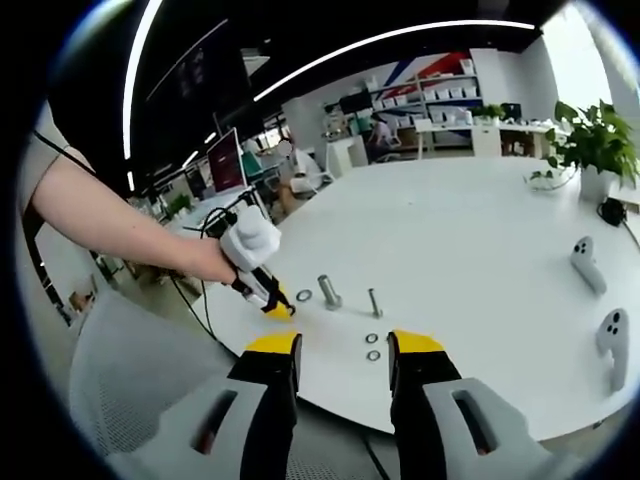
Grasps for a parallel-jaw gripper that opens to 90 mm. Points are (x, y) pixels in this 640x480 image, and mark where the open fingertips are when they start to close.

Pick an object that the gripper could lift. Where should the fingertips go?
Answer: [[318, 296], [339, 287]]

